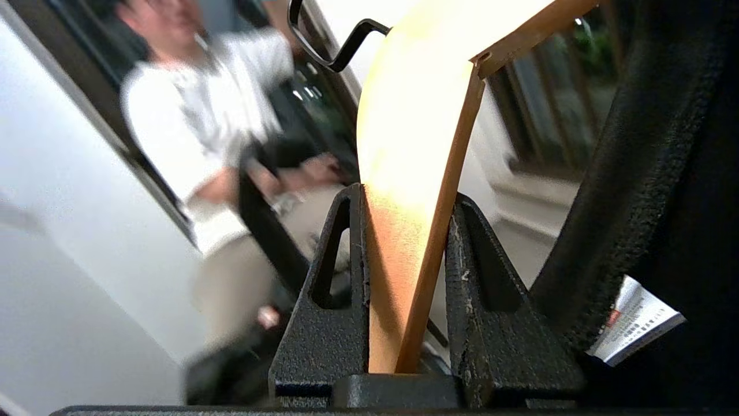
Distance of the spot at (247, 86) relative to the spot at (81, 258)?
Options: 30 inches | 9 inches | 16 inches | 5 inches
30 inches
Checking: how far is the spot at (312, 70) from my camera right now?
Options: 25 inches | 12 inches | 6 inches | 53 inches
53 inches
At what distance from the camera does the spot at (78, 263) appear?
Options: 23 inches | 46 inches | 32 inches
46 inches
